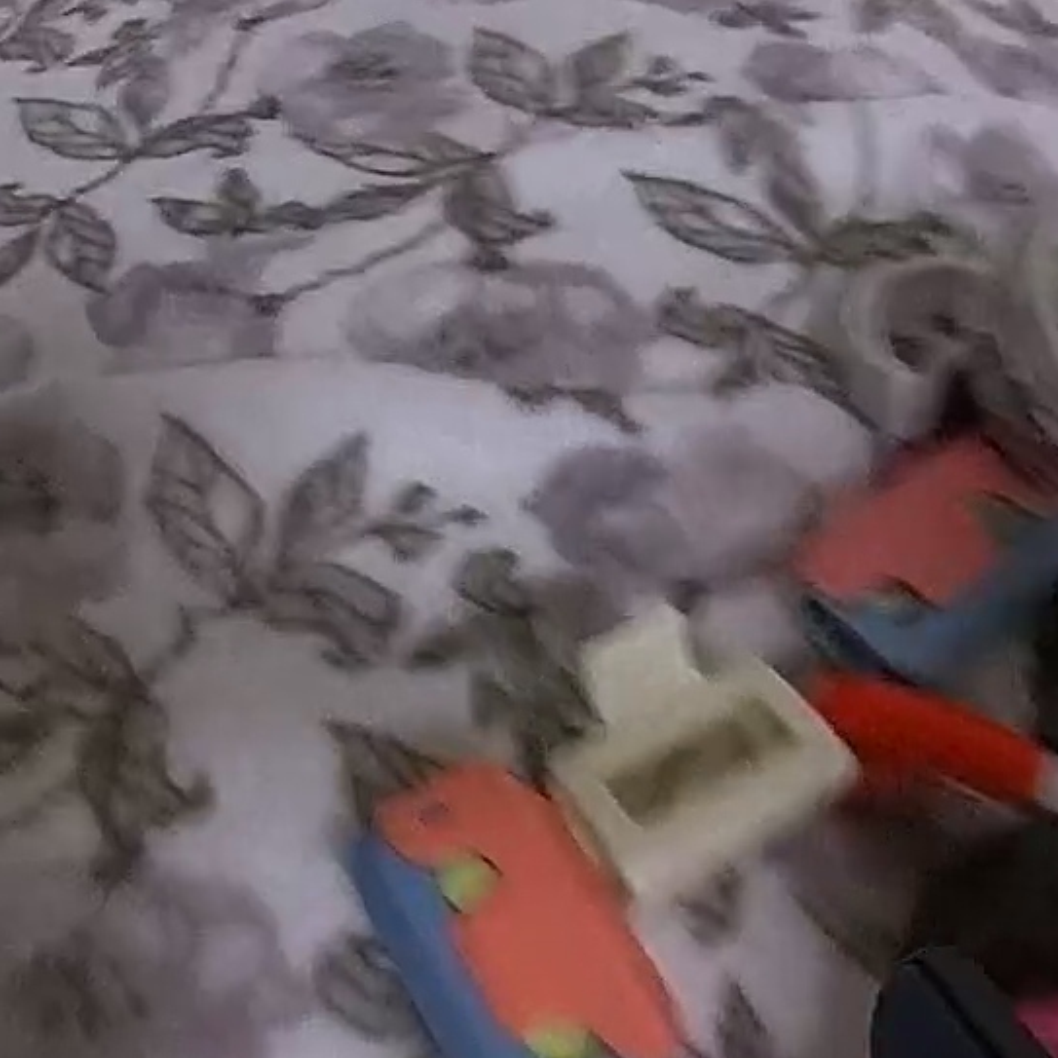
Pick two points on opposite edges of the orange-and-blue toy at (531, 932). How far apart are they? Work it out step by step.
Real span ≈ 4.3 cm
Endpoints: (412, 998), (615, 887)
Apparent span = √((615 − 412)² + (998 − 887)²) = 231 px
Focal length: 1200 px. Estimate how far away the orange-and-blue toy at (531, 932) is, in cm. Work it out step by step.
Depth = focal length × real span ÷ apparent span = 1200 × 4.3 ÷ 231 = 22.3 cm
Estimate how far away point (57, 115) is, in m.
0.375
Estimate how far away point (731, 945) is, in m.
0.226
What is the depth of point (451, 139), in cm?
34.5
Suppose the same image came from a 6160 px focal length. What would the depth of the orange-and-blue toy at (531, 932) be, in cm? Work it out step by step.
Depth = focal length × real span ÷ apparent span = 6160 × 4.3 ÷ 231 = 114.7 cm
